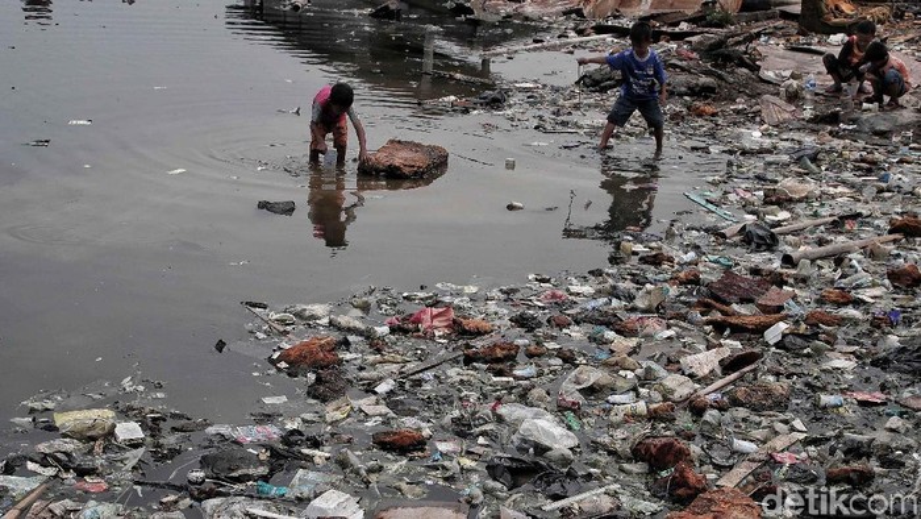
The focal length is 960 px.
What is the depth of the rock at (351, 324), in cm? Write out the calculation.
Opposite edges: (329, 320), (368, 330)
Actual span ≈ 22.5 cm
Apparent span = √((368 − 329)² + (330 − 320)²) = 40 px
Depth = focal length × actual span ÷ apparent span = 960 × 22.5 ÷ 40 = 540.0 cm
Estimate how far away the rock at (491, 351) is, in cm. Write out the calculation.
Opposite edges: (462, 356), (519, 349)
Actual span ≈ 29.6 cm
Apparent span = √((519 − 462)² + (356 − 349)²) = 57 px
Depth = focal length × actual span ÷ apparent span = 960 × 29.6 ÷ 57 = 498.5 cm
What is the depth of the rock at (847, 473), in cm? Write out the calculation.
Opposite edges: (825, 475), (875, 475)
Actual span ≈ 20.1 cm
Apparent span = 875 − 825 = 50 px
Depth = focal length × actual span ÷ apparent span = 960 × 20.1 ÷ 50 = 385.9 cm
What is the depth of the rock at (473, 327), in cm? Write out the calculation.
Opposite edges: (453, 325), (493, 329)
Actual span ≈ 22.6 cm
Apparent span = √((493 − 453)² + (329 − 325)²) = 40 px
Depth = focal length × actual span ÷ apparent span = 960 × 22.6 ÷ 40 = 542.4 cm
